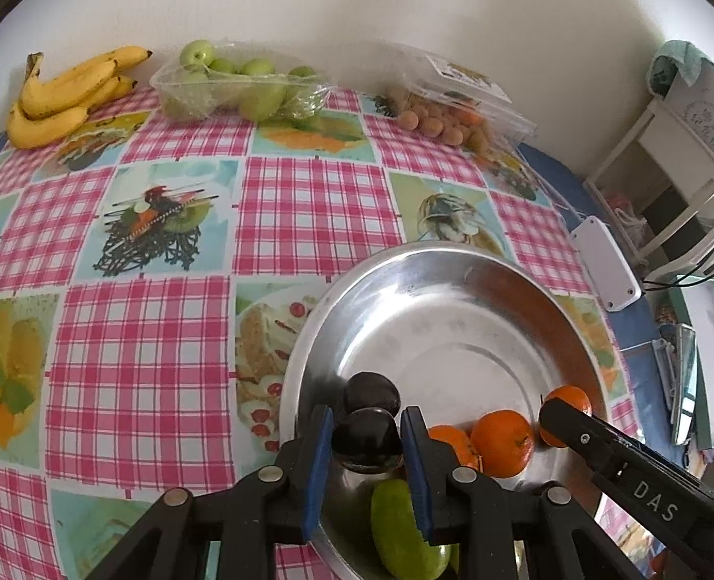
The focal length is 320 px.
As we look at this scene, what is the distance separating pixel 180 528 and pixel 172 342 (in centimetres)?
12.7

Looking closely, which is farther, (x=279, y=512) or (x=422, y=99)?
(x=422, y=99)

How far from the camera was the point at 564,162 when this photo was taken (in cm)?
50.7

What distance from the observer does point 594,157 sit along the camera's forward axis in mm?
485

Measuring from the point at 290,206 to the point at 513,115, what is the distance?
28.4 cm

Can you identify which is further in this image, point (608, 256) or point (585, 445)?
point (608, 256)

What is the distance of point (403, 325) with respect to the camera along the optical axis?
19.5 centimetres

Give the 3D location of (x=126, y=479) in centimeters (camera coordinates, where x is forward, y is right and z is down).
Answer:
(10.7, -11.9, 9.0)

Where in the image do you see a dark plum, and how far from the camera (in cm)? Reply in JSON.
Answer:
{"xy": [367, 438], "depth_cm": 10.6}

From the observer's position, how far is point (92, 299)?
0.149m

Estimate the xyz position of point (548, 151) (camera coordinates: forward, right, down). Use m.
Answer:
(0.490, 0.362, -0.280)

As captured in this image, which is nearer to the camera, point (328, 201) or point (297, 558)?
point (297, 558)

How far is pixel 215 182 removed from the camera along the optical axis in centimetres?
22.3

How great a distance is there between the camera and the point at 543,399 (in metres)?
0.197

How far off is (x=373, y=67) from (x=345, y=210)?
0.276m

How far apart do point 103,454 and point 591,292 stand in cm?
45.2

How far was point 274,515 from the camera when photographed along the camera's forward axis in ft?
0.193

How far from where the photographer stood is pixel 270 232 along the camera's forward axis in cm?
21.1
